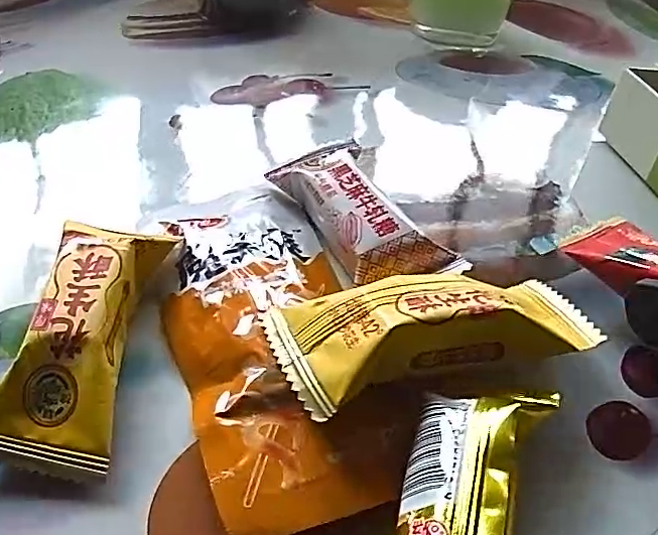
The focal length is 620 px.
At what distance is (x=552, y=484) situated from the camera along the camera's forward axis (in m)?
0.138

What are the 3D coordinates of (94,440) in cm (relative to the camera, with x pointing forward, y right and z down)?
(13.3, -5.6, 3.7)

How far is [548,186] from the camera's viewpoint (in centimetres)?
22.9

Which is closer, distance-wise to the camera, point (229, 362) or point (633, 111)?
point (229, 362)

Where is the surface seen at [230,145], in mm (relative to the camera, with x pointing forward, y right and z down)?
(234, -38, -48)

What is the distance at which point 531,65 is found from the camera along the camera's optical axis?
31.5cm

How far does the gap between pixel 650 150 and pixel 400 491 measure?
0.185 m

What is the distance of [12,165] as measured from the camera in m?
0.227

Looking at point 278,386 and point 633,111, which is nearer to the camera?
point 278,386

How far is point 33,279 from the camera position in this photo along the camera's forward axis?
0.181 meters

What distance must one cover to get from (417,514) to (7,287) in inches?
5.68

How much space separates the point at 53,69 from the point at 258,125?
0.133 meters

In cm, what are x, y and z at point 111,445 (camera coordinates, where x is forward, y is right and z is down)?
(14.1, -5.4, 4.0)

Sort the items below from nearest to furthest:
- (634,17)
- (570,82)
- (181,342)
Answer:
(181,342) → (570,82) → (634,17)

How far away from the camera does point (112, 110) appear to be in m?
0.255

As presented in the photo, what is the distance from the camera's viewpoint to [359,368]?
0.134 metres

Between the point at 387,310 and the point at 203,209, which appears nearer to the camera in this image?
the point at 387,310

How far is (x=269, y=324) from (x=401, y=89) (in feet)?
0.531

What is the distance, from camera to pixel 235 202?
0.682ft

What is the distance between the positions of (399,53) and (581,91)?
0.096 meters

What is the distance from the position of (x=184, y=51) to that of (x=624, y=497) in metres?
0.278

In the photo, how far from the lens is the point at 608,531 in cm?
12.9

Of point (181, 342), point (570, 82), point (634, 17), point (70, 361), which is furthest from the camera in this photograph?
point (634, 17)
